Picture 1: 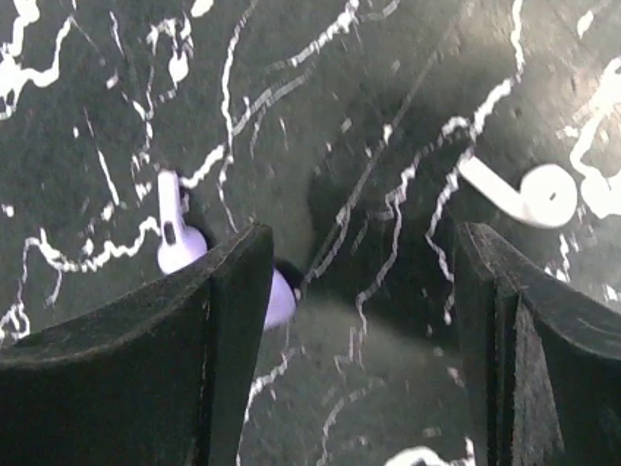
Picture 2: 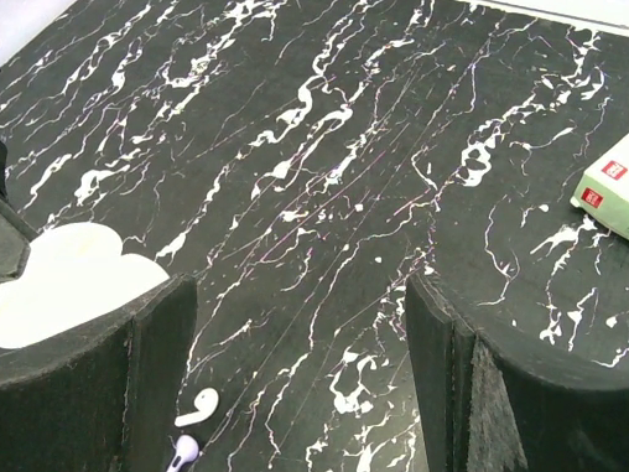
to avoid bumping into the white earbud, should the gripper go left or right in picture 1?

left

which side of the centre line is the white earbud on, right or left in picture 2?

left

